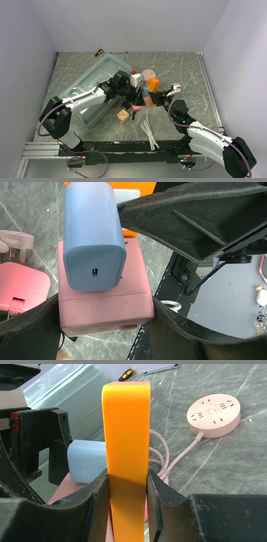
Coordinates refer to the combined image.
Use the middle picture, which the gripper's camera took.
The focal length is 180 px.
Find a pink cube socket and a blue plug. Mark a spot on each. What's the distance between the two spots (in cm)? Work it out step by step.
Pink cube socket: pixel (104, 308), depth: about 10.3 cm
Blue plug: pixel (92, 238), depth: about 7.1 cm
Gap in the image plane: about 3.4 cm
Depth gap = 10.3 - 7.1 = 3.2 cm
Total distance = sqrt(gap in the image plane^2 + depth gap^2) = sqrt(3.4^2 + 3.2^2) = 4.7 cm
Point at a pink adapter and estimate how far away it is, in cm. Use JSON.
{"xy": [17, 285], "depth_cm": 21.0}
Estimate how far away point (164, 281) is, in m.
0.383
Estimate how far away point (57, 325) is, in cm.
9.9
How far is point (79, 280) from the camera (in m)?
0.089
